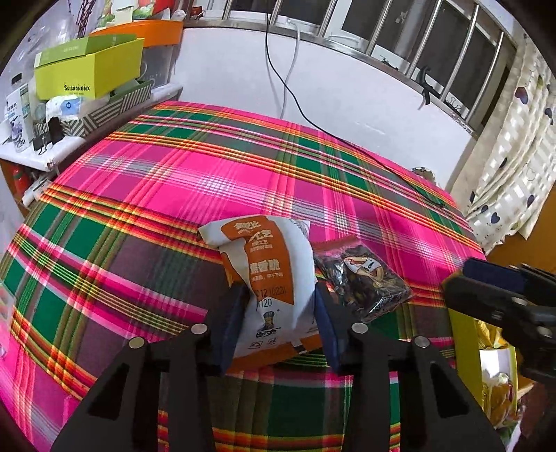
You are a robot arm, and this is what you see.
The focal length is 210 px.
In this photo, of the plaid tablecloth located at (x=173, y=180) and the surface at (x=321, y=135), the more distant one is the surface at (x=321, y=135).
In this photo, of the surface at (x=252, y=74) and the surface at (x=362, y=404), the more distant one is the surface at (x=252, y=74).
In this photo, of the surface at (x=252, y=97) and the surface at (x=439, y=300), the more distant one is the surface at (x=252, y=97).
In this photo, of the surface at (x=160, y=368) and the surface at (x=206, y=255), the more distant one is the surface at (x=206, y=255).
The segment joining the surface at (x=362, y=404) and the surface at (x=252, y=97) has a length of 67.8 cm.
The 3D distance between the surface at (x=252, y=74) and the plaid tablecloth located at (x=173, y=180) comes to 49.3 cm.
